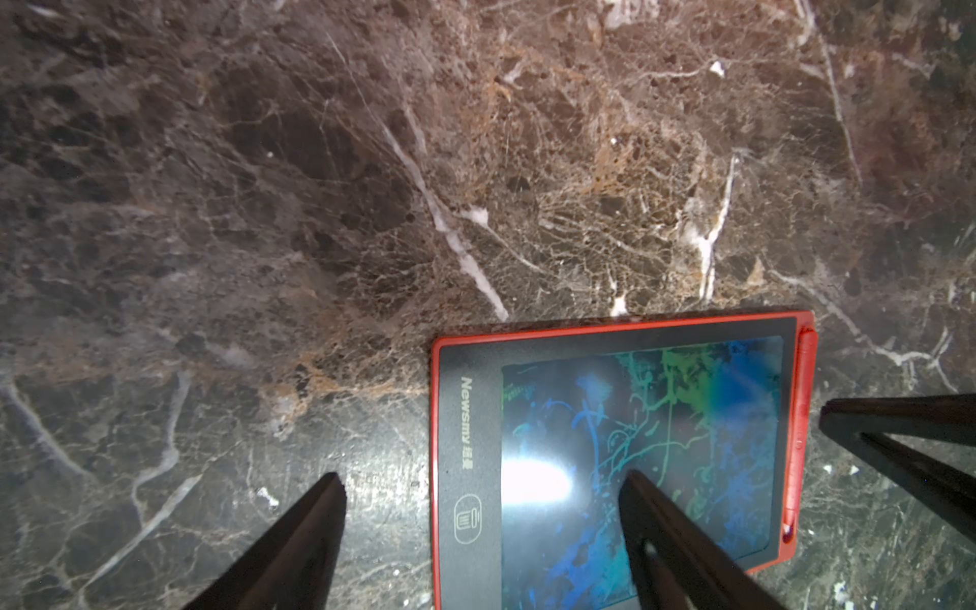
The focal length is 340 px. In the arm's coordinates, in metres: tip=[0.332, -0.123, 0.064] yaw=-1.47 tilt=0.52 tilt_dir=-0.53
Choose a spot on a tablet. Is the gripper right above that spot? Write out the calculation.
Tablet: at (679, 399)
Spot straight below the gripper: (447, 427)
Error right in the picture ≈ 0.118 m
Error up in the picture ≈ -0.001 m
Picture right, in the arm's axes = (cos(yaw), sin(yaw)) = (cos(-1.47), sin(-1.47)) = (0.101, -0.995)
Picture up, in the arm's axes = (-sin(yaw), cos(yaw)) = (0.995, 0.101)
Move = error right × picture right + error up × picture up = 0.118 × (0.101, -0.995) + (-0.001) × (0.995, 0.101) = (0.011, -0.118) m
Goal = tip + move = (0.332, -0.123) + (0.011, -0.118) = (0.343, -0.241) m
Distance to move = √(0.011² + (-0.118)²) = 0.119 m
Lined up (within 0.02 m)? 0.119 ≥ 0.02, so no
